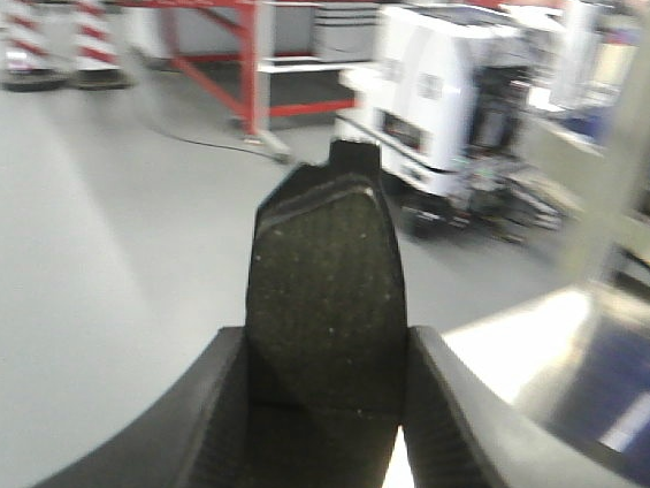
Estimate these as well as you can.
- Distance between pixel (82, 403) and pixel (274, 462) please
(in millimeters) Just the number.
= 1541
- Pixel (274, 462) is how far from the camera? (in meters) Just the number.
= 0.118
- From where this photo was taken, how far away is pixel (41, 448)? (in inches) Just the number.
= 53.6
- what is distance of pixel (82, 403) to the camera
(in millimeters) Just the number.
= 1485
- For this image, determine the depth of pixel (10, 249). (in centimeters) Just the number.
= 203.6
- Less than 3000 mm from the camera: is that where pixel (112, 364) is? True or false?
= True.
